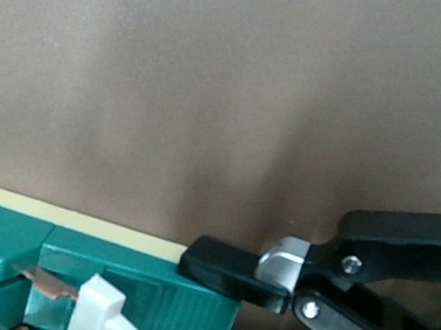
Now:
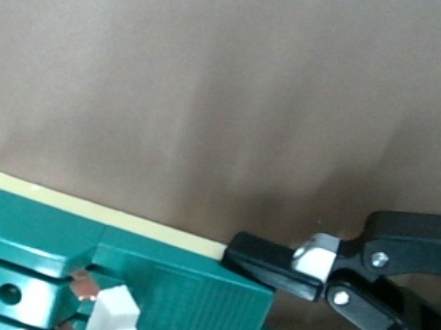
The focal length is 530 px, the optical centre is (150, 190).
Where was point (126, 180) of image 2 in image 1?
[80, 178]
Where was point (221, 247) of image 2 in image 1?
[181, 250]
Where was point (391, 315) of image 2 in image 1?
[367, 328]
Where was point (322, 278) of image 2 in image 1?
[290, 287]
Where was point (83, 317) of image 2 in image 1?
[30, 327]
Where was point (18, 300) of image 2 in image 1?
out of view
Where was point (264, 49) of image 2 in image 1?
[227, 32]
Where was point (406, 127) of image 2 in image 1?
[386, 117]
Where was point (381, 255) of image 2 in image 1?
[353, 260]
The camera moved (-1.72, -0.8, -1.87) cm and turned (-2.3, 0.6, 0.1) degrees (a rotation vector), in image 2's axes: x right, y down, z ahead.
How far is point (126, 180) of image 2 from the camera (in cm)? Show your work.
In image 1: (80, 178)
Lens distortion: small
Corrected for the turn = (80, 178) rotated by (2.3, -0.6, -0.1) degrees = (74, 157)
Shift in x = 74 − 126 = -52 px
Pixels from centre = 74 − 150 = -76 px
Depth = (focal length × move right − pixels from centre × move ahead) ÷ shift = (530 × (-1.72) − (-76) × (-1.87)) ÷ (-52) = (-911.6 − 142.12) ÷ (-52) = -1053.72 ÷ (-52) = 20.3 cm
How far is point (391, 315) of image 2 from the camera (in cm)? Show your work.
In image 1: (367, 328)
Lens distortion: small
Corrected for the turn = (367, 328) rotated by (2.3, -0.6, -0.1) degrees = (359, 305)
Shift in x = 359 − 391 = -32 px
Pixels from centre = 359 − 150 = 209 px
Depth = (focal length × move right − pixels from centre × move ahead) ÷ shift = (530 × (-1.72) − 209 × (-1.87)) ÷ (-32) = (-911.6 − (-390.83)) ÷ (-32) = -520.77 ÷ (-32) = 16.3 cm
